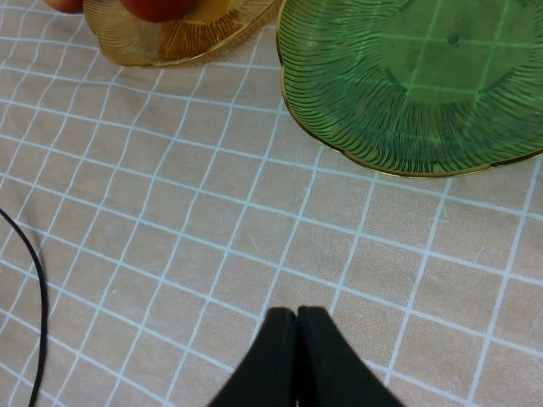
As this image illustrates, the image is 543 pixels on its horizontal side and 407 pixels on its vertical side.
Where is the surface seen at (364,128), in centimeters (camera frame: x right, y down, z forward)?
(6.3, -5.1, 34.8)

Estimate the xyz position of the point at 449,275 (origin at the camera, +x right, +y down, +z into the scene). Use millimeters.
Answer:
(106, 43, 305)

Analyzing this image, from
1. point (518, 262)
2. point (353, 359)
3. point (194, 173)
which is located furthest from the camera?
point (194, 173)

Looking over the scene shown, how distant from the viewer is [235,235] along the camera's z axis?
38.3 centimetres

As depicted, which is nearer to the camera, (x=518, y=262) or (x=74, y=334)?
(x=518, y=262)

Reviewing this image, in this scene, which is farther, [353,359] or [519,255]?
[519,255]

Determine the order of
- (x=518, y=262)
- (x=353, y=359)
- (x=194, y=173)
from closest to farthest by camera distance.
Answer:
(x=353, y=359) → (x=518, y=262) → (x=194, y=173)

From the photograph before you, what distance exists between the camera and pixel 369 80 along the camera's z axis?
0.361 m

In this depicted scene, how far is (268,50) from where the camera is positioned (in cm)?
41.8

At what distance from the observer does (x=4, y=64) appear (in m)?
0.588

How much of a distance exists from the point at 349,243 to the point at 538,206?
0.375 feet

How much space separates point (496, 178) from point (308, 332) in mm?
248

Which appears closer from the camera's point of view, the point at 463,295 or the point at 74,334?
the point at 463,295

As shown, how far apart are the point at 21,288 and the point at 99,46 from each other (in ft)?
0.759

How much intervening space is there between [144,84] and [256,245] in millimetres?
201

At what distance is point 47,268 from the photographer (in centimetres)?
46.4

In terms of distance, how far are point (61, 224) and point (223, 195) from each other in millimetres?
172

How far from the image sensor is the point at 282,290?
352mm

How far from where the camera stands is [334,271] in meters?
0.338

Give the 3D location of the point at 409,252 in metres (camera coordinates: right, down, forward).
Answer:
(0.086, 0.031, 0.319)

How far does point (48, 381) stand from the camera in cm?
42.5

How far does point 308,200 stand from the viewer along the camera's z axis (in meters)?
0.363

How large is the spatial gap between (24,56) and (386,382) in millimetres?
510
